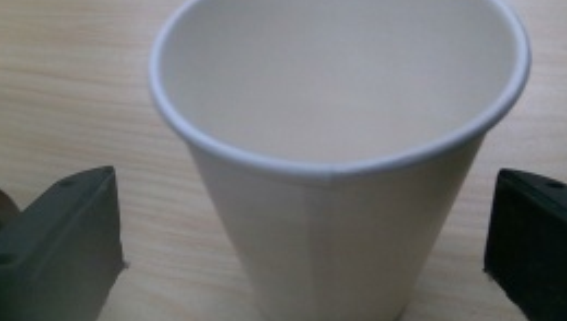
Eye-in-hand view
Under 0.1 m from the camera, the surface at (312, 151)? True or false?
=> False
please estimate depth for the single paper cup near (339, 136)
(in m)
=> 0.147
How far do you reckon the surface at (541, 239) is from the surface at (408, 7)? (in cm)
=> 6.6
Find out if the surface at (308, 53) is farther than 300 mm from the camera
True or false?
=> False
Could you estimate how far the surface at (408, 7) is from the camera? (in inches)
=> 4.8
